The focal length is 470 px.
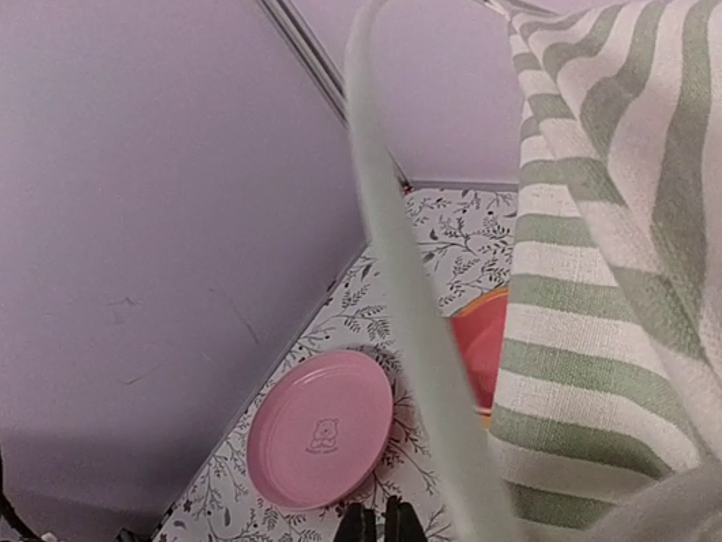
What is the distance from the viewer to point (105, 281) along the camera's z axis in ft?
1.738

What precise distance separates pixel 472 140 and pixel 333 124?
22.9 cm

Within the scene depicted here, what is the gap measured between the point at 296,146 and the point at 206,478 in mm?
495

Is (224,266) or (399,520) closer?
(399,520)

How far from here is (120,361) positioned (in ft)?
1.813

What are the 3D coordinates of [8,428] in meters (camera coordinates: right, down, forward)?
(-0.450, 0.195, 0.450)

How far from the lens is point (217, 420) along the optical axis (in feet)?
2.161

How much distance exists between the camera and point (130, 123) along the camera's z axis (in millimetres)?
519

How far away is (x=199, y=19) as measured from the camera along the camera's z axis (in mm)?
550

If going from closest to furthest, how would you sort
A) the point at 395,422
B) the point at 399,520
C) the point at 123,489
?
the point at 399,520 → the point at 395,422 → the point at 123,489

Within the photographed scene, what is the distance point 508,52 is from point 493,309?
0.300 metres

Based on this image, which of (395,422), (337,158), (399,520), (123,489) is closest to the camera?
(399,520)

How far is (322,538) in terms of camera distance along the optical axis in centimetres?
41.2

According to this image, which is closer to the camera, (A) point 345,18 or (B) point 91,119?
(B) point 91,119

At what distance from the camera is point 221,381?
657 millimetres

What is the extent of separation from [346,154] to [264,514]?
0.552 metres

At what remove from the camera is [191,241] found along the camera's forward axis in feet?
1.974

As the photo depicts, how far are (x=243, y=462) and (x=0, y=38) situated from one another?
1.975 ft

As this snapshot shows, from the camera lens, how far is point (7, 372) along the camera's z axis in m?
0.449

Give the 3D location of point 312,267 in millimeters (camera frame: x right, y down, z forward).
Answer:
(-77, -5, 741)

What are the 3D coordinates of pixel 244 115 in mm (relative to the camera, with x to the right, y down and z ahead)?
(-166, -222, 623)

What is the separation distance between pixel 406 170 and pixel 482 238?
251 millimetres

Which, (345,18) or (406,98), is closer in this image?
(345,18)
